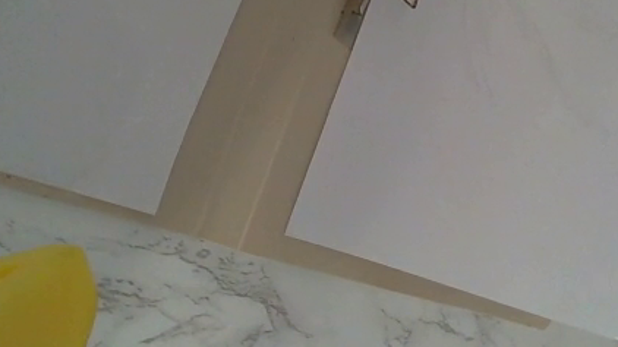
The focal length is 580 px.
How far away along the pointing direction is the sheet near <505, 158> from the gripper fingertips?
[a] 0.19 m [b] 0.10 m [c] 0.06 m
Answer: a
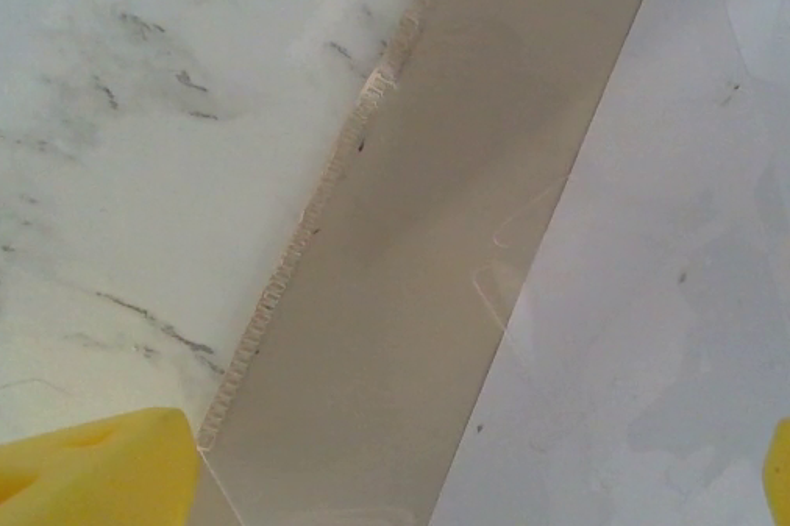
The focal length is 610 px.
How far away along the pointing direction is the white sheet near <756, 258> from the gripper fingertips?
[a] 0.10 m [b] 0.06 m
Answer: b
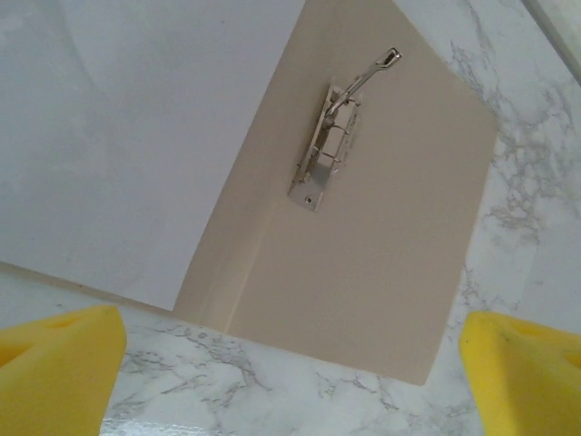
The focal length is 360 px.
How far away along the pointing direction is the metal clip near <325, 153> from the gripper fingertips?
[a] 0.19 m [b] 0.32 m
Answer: a
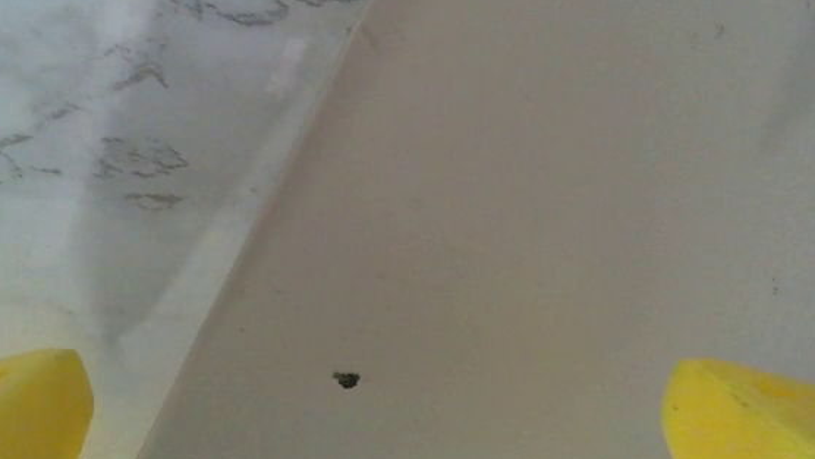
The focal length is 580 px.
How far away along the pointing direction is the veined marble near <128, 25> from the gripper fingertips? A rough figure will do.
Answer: 0.03 m
